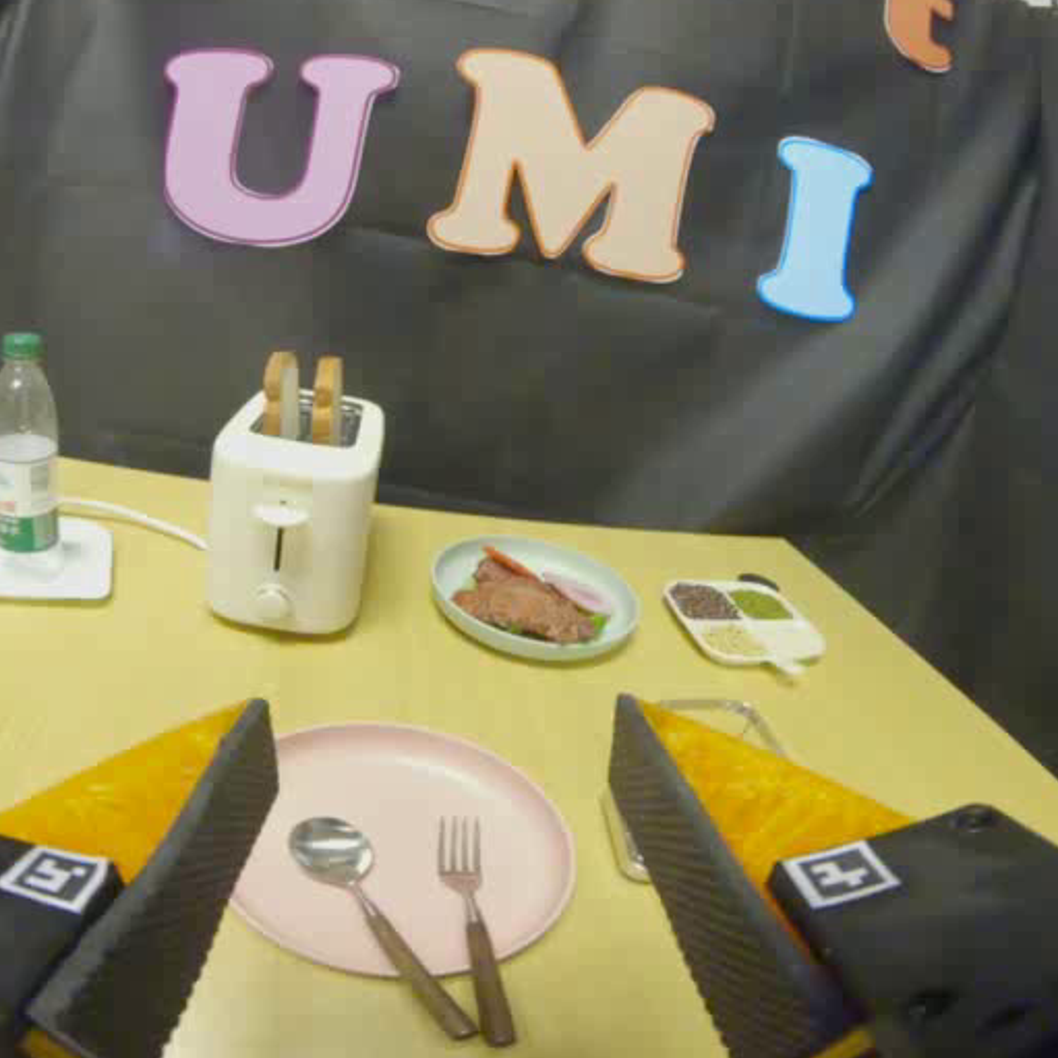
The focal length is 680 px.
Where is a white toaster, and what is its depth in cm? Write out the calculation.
Location: (292, 487)
Opposite edges: (212, 499), (370, 521)
Size in the image = √((370 - 212)² + (521 - 499)²) = 160 px
Physical size ≈ 11.8 cm
Distance = focal length · physical size / size in the image = 680 · 11.8 / 160 = 50.2 cm
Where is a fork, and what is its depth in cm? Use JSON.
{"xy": [458, 829], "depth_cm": 33.4}
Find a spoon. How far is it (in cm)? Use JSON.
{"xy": [330, 845], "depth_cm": 29.8}
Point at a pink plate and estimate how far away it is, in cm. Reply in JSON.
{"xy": [386, 777], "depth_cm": 36.6}
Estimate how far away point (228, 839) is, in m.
0.10
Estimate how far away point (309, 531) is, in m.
0.48
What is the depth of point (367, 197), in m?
0.79
